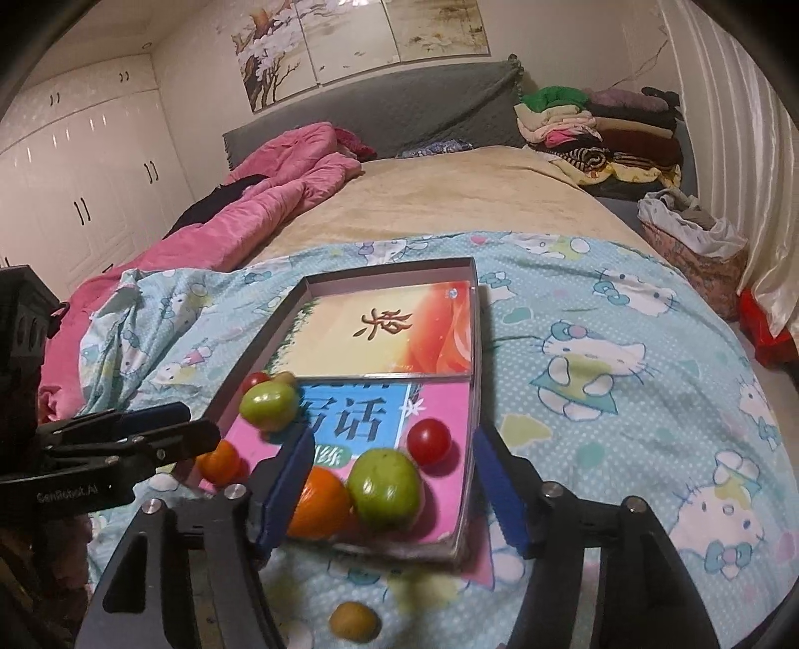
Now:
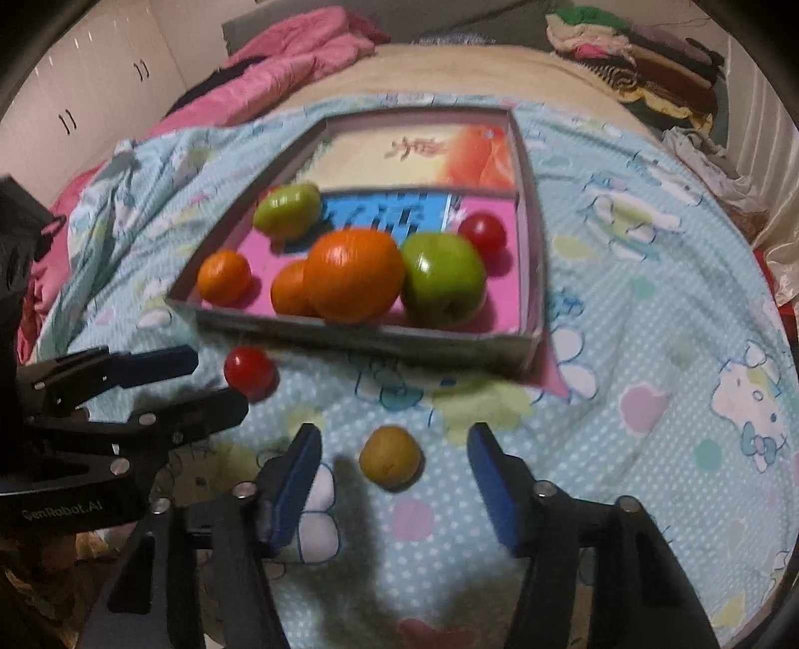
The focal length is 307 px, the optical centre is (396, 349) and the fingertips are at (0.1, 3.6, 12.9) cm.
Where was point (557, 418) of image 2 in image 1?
[481, 601]
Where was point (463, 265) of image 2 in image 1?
[397, 495]
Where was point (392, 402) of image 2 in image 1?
[358, 579]
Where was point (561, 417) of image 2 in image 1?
[485, 600]
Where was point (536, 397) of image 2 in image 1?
[463, 587]
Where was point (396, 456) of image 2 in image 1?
[354, 625]
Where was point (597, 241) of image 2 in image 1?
[550, 410]
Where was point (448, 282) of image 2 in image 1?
[385, 509]
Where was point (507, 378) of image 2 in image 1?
[441, 570]
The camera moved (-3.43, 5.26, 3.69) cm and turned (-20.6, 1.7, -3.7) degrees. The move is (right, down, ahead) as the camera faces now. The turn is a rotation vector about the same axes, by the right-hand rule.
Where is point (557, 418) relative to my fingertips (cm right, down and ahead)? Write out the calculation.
Same point in image 1: (481, 601)
Lens distortion: large, but it has little effect on this depth
Without the rotation = (481, 601) rotated by (20.6, -1.7, 3.7) degrees = (446, 456)
Disparity in x = 446 − 557 = -111 px
Pixels from centre = 446 − 396 = 50 px
Depth = (focal length × move right − pixels from centre × move ahead) / disparity = (307 × (-3.43) − 50 × 3.69) / (-111) = (-1053.01 − 184.5) / (-111) = -1237.51 / (-111) = 11.1 cm
Right of the camera ≈ 6.6 cm
Down from the camera ≈ 2.8 cm
From the fingertips = (right, down, depth) − fingertips = (6.6, 2.8, 11.1) − (0.1, 3.6, 12.9) = (6.5, -0.8, -1.8) cm
Between the fingers? no
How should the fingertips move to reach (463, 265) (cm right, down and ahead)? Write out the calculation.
Same point in image 1: (397, 495)
Lens distortion: too large to triangulate
Estimated depth ≈ 12.1 cm
Right of the camera ≈ 2.8 cm
Down from the camera ≈ -3.5 cm
From the fingertips = (right, down, depth) − fingertips = (2.8, -3.5, 12.1) − (0.1, 3.6, 12.9) = (2.7, -7.1, -0.8) cm
Between the fingers? no
